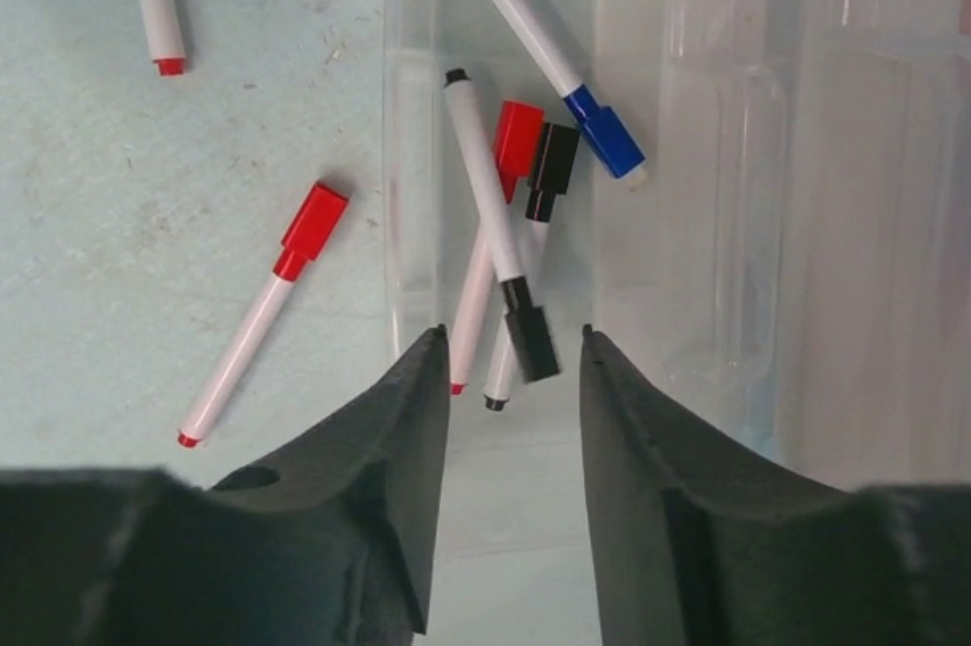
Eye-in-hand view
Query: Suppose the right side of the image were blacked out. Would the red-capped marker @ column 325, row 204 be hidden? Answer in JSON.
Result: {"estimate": "no"}
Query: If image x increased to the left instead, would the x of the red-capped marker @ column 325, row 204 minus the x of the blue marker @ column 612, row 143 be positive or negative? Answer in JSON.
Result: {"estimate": "positive"}
